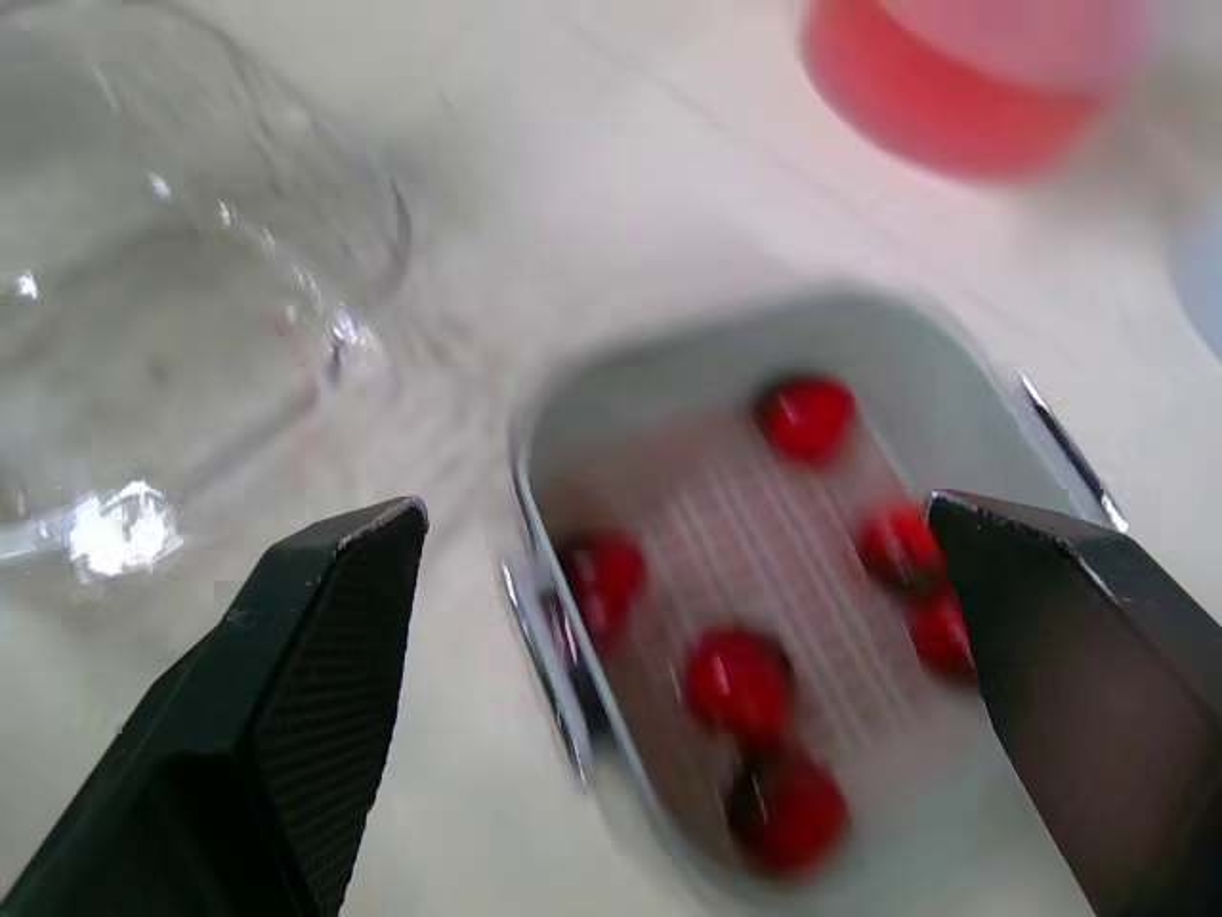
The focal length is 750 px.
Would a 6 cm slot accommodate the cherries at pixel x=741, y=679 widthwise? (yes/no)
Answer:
Yes
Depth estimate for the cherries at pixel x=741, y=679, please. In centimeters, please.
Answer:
20.3
